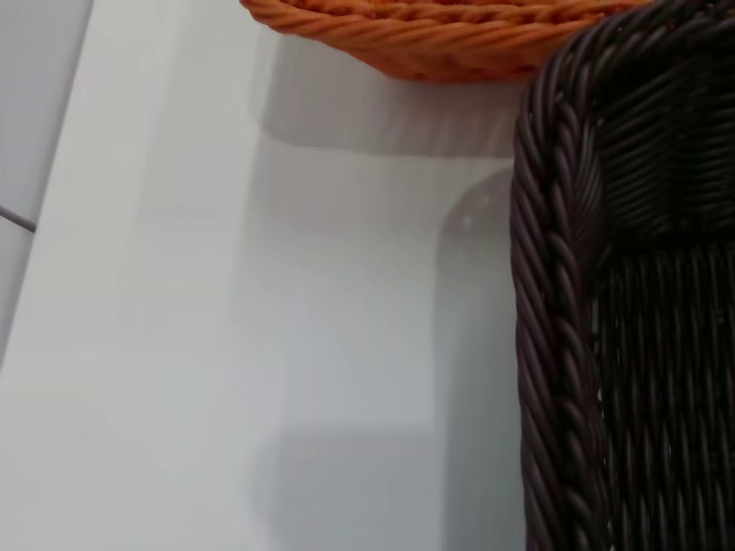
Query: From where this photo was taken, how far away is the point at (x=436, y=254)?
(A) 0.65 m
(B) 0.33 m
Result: (B)
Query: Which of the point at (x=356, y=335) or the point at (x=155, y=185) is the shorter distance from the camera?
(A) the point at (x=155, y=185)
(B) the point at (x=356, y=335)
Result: (B)
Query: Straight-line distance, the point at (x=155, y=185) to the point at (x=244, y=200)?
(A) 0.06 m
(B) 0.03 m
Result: (A)
